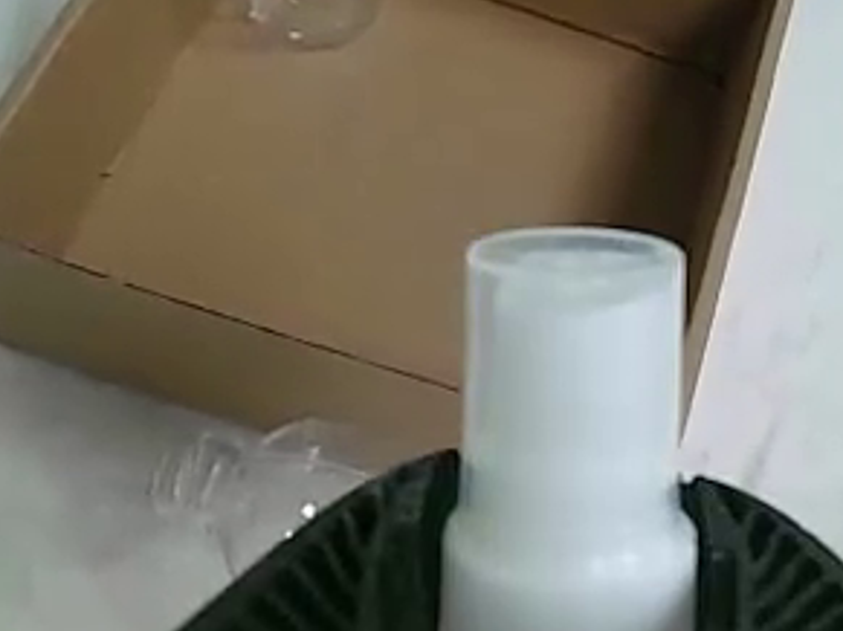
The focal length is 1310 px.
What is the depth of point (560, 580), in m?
0.12
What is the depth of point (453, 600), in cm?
12.2
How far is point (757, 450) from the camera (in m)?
0.32
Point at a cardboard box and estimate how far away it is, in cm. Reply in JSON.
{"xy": [221, 221], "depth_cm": 32.4}
